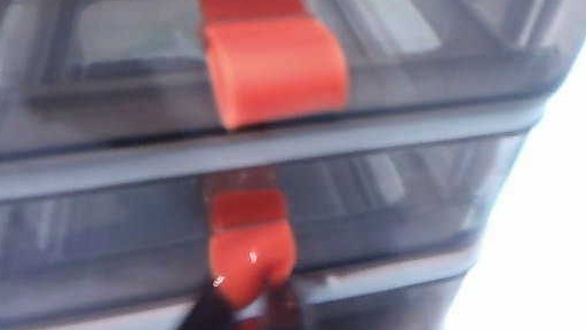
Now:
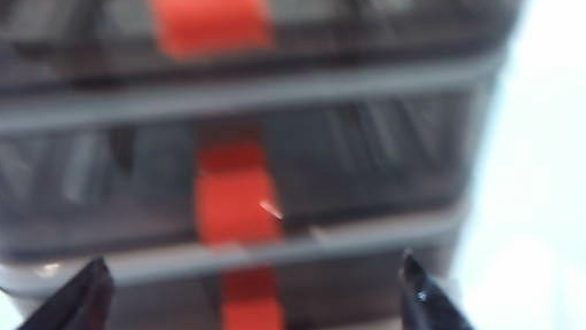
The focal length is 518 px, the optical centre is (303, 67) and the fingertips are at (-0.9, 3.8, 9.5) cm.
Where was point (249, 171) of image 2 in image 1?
[271, 225]
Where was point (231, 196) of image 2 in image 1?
[254, 256]
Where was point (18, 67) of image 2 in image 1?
[24, 126]
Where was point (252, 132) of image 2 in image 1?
[268, 180]
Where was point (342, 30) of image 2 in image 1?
[382, 77]
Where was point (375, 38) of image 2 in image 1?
[422, 86]
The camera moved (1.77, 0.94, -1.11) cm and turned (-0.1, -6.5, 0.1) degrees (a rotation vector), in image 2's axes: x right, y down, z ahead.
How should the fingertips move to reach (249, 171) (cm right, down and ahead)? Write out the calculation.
Same point in image 1: (271, 225)
Lens distortion: small
With the camera's turn undone = (271, 225) rotated by (0.1, 6.5, -0.1) degrees = (330, 224)
Shift in x = 330 - 249 = 81 px
Pixels from centre = 330 - 303 = 27 px
Depth = (focal length × move right - pixels from centre × move ahead) / shift = (518 × 1.77 - 27 × (-1.11)) / 81 = (916.86 - (-29.97)) / 81 = 946.83 / 81 = 11.7 cm
Right of the camera = (x - centre x) × depth / focal length = (249 - 303) × 11.7 / 518 = -1.2 cm
Down from the camera = (y - centre y) × depth / focal length = (171 - 67) × 11.7 / 518 = 2.3 cm
From the fingertips = (right, down, depth) - fingertips = (-1.2, 2.3, 11.7) - (-0.9, 3.8, 9.5) = (-0.3, -1.5, 2.2) cm
Between the fingers? no
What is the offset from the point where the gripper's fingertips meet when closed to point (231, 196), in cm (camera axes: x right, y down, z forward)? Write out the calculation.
Same point in image 1: (254, 256)
Lens distortion: small
With the camera's turn undone = (254, 256) rotated by (0.1, 6.5, -0.1) degrees = (313, 254)
Shift in x = 313 - 231 = 82 px
Pixels from centre = 313 - 303 = 10 px
Depth = (focal length × move right - pixels from centre × move ahead) / shift = (518 × 1.77 - 10 × (-1.11)) / 82 = (916.86 - (-11.1)) / 82 = 927.96 / 82 = 11.3 cm
Right of the camera = (x - centre x) × depth / focal length = (231 - 303) × 11.3 / 518 = -1.6 cm
Down from the camera = (y - centre y) × depth / focal length = (196 - 67) × 11.3 / 518 = 2.8 cm
From the fingertips = (right, down, depth) - fingertips = (-1.6, 2.8, 11.3) - (-0.9, 3.8, 9.5) = (-0.7, -1.0, 1.8) cm
Between the fingers? no
